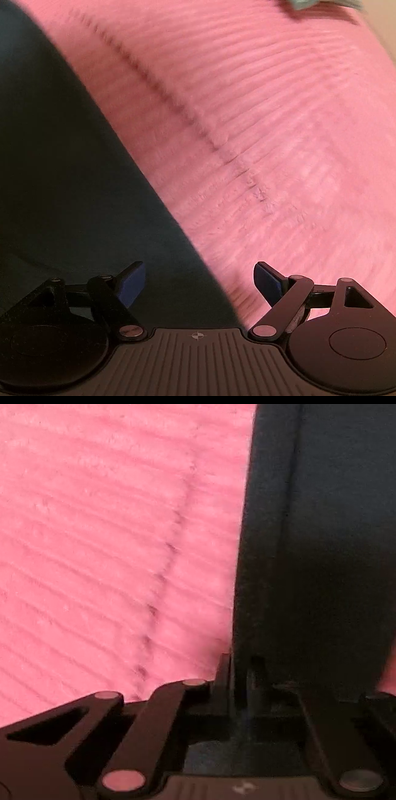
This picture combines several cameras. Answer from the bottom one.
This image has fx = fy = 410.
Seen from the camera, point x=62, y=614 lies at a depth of 26.1 centimetres.
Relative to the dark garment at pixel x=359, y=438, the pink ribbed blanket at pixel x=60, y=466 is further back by 8.5 centimetres.
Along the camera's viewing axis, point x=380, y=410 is 16.8 centimetres out.
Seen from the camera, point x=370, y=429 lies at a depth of 17.1 centimetres.
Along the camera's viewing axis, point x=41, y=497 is 26.4 centimetres out.
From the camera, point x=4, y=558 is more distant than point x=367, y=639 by 9.6 centimetres.
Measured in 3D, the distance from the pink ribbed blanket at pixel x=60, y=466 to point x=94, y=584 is 8.7 centimetres.
